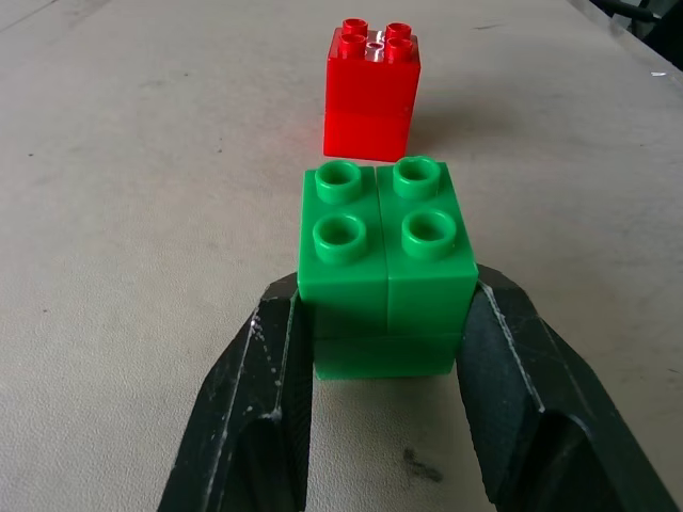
Question: Could you check if the spot at pixel 143,242 is closer to the camera than 12 inches? Reply YES or NO.
Answer: YES.

Question: Depth estimate for the spot at pixel 536,89, please. Tell me briefly.
Answer: The z-distance from the camera to the spot at pixel 536,89 is 8.3 inches.

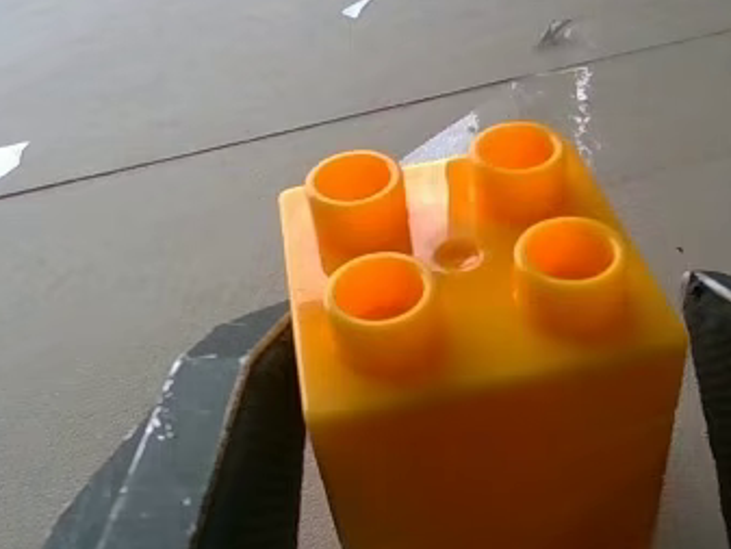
Question: Could you check if the spot at pixel 630,294 is closer to the camera than 6 inches? Reply YES or NO.
Answer: YES.

Question: Depth estimate for the spot at pixel 152,215, please. Tell me briefly.
Answer: The z-distance from the camera to the spot at pixel 152,215 is 6.4 inches.

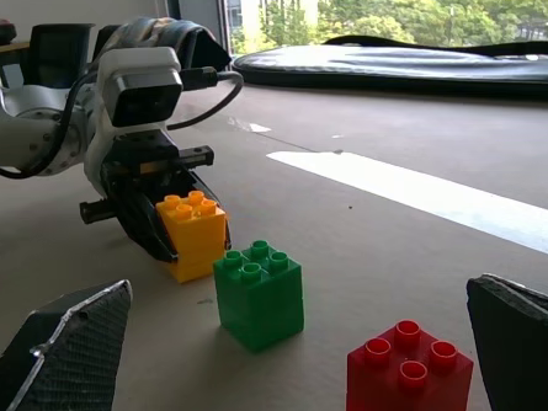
Question: Could you check if the spot at pixel 291,373 is closer to the camera than 3.9 inches? Reply YES or NO.
Answer: NO.

Question: Depth estimate for the spot at pixel 536,165, please. Tell me briefly.
Answer: The z-distance from the camera to the spot at pixel 536,165 is 16.4 inches.

